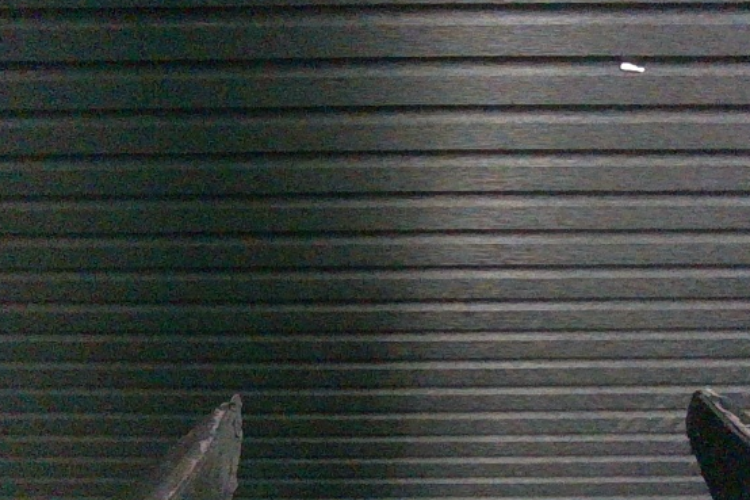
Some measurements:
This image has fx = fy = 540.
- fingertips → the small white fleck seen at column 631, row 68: 24 cm
